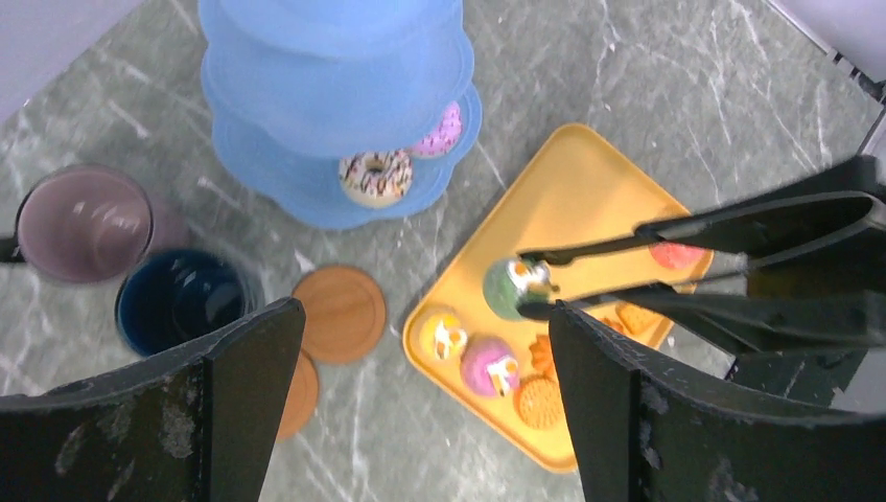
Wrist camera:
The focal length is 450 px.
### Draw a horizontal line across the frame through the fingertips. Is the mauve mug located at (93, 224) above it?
yes

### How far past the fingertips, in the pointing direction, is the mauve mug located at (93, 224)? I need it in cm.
16.9 cm

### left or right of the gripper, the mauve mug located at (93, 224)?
left

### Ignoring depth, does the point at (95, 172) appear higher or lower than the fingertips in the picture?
higher

